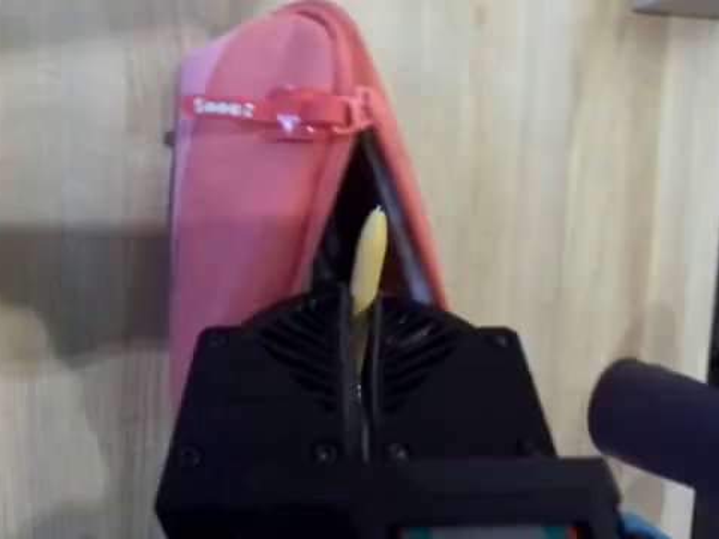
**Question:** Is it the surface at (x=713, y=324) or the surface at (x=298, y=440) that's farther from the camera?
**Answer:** surface at (x=713, y=324)

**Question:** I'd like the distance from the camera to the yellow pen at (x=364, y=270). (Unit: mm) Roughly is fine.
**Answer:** 183

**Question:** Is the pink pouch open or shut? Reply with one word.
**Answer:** Open

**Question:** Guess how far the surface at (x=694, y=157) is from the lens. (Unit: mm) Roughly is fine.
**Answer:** 427

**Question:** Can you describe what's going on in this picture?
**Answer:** A black gripper is holding a slim yellow object with a pointed tip over a pink zippered pouch. The pouch lies on a light wooden surface, and a dark rounded object is visible at the right.

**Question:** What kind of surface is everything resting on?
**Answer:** A light wooden surface

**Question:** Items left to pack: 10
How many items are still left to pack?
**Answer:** There are 10 items left to pack.

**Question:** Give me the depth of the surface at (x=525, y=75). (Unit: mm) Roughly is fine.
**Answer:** 341

